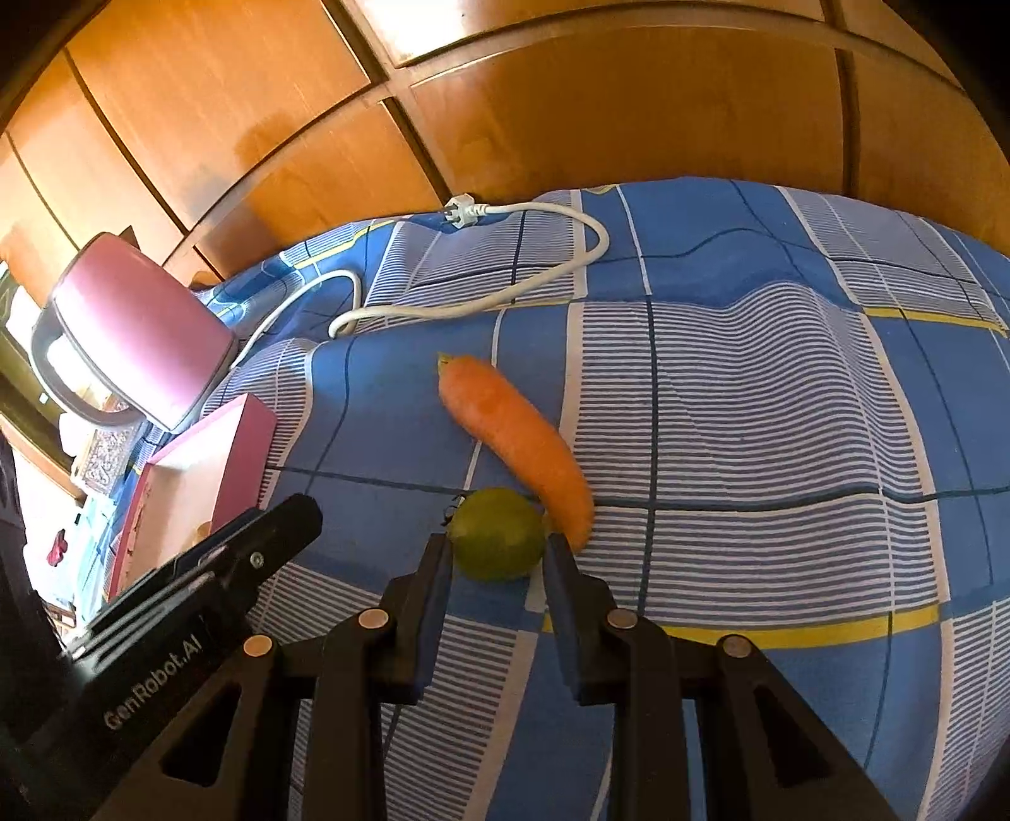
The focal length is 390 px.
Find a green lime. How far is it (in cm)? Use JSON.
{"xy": [499, 534], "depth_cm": 12.0}
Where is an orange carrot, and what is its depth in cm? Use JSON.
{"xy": [518, 436], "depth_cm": 14.5}
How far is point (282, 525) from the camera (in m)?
0.117
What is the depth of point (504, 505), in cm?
12.5
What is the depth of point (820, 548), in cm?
9.3
